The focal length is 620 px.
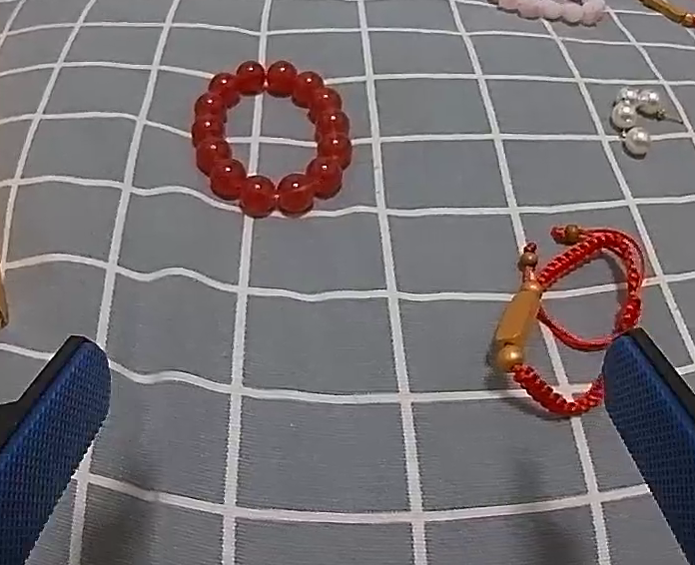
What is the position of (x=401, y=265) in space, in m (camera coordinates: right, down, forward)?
(0.018, -0.006, 0.206)

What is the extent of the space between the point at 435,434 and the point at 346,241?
0.08 m

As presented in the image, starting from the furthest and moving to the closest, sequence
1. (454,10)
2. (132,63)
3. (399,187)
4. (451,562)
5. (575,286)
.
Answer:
(454,10), (132,63), (399,187), (575,286), (451,562)

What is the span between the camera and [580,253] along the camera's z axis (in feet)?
0.67

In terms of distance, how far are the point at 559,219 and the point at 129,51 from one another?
20.6 cm

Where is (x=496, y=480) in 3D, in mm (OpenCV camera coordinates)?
(41, 56, 162)

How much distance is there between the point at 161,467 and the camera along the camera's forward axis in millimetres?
161

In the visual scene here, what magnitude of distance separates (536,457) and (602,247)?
8.1 cm

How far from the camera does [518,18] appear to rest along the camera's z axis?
29.4cm

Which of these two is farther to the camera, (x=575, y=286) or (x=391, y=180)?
(x=391, y=180)

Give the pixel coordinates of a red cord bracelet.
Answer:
(567, 319)

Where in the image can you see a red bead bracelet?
[270, 137]

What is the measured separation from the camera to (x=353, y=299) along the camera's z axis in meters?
0.20

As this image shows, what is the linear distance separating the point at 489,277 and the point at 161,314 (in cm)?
10.8

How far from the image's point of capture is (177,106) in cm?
24.3

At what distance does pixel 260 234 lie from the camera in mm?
213

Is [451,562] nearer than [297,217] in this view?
Yes

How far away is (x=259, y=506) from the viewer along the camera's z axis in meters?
0.16

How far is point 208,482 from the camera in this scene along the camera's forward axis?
160 mm
